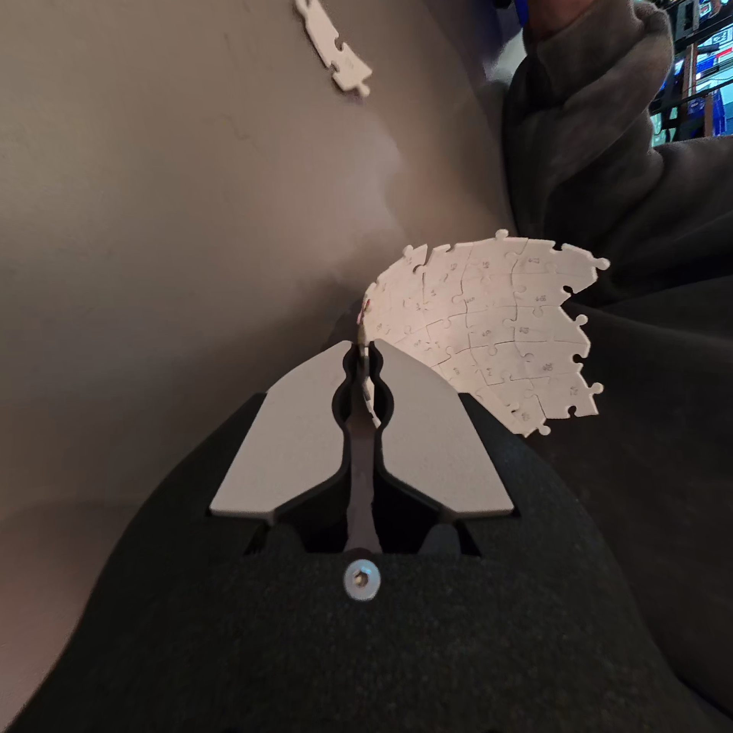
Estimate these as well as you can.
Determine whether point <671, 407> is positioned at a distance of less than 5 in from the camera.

No

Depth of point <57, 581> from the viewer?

3.6 in

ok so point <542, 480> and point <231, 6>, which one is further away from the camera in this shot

Point <231, 6>

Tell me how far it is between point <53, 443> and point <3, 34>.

4.4 in

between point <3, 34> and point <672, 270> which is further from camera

Point <672, 270>

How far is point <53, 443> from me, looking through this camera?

3.6 in

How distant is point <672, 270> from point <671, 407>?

5.6 in

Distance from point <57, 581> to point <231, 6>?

8.4 in

